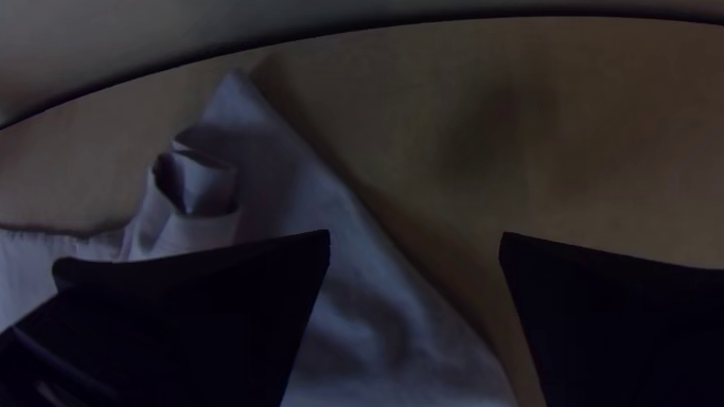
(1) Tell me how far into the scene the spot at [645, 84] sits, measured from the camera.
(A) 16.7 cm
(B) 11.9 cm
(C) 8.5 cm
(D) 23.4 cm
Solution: B
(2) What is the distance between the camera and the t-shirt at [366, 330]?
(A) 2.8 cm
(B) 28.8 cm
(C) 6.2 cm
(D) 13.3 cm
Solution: D
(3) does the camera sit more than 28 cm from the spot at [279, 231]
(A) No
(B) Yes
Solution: A
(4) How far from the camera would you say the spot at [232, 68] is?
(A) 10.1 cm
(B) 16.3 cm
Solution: B
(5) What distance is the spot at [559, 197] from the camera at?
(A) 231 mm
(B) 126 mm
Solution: B
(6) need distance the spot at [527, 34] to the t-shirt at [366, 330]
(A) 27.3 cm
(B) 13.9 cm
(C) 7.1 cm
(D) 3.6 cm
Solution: B
